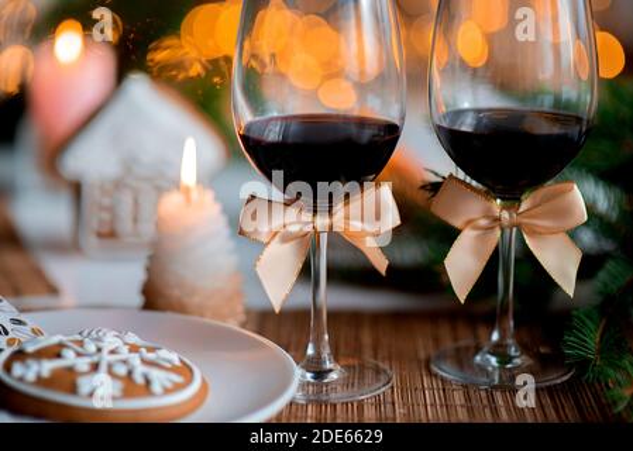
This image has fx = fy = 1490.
How far off is the gingerbread house at [133, 164] from whoever took this picture?
Answer: Approximately 102.9 centimetres
Distance of the white plate at [206, 346] from the lens?
Answer: Approximately 78.9 centimetres
Taking 30 centimetres as the threshold, is the beige ribbon bow at [302, 229] beyond it from the camera? Answer yes or no.
Answer: Yes
Compute the depth of the white icing snowflake at [100, 362] in camera coordinates.
Answer: Approximately 70.4 centimetres
Say the depth of the burning candle at [193, 252].
Answer: Approximately 86.3 centimetres
So how far away from us is the spot at [174, 47] in this picture?
Answer: Approximately 97.0 centimetres
I'm trying to tell which is farther from the camera, the spot at [409, 334] or the spot at [279, 367].
Answer: The spot at [409, 334]
